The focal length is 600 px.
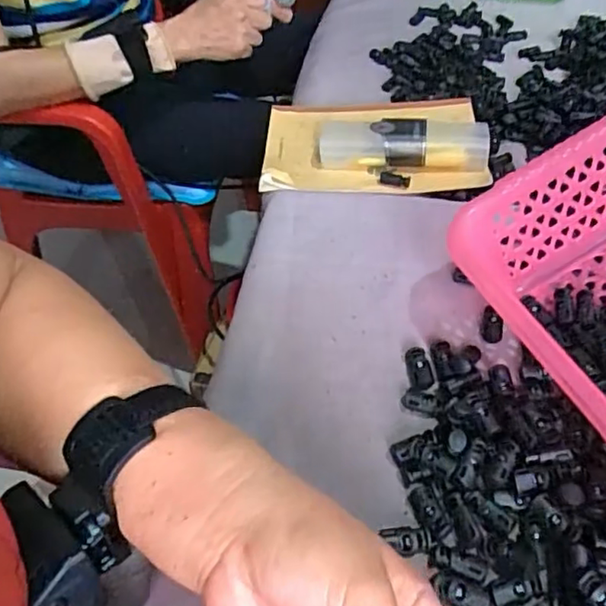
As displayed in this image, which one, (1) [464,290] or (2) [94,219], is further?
(2) [94,219]

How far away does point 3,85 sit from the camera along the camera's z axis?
2.208ft

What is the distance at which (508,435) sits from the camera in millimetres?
342

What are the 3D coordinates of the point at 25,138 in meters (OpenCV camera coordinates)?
(-0.376, -0.227, 0.853)

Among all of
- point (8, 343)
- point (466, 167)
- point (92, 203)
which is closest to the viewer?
point (8, 343)

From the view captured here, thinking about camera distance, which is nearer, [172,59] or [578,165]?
[578,165]

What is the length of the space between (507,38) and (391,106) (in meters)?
0.236

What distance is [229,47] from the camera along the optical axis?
0.739 m

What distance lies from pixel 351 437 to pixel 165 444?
130 mm

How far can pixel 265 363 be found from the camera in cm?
40.7

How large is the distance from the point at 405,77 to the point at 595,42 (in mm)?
252

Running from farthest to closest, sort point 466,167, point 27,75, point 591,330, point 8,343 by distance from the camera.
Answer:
point 27,75
point 466,167
point 591,330
point 8,343

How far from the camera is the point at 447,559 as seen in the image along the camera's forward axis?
314mm

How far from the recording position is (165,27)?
2.351 ft

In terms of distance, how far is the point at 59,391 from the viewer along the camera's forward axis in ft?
0.998

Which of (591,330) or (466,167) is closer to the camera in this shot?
(591,330)

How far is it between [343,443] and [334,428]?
12mm

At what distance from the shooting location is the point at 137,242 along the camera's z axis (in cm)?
89.8

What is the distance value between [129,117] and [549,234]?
1.912 ft

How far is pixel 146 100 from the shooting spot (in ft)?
2.552

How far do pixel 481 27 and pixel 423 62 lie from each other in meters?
0.151

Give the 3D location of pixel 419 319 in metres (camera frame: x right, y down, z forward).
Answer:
(0.084, 0.011, 0.428)

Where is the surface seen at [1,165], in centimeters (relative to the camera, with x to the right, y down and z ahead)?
(-42.3, -19.7, 88.7)
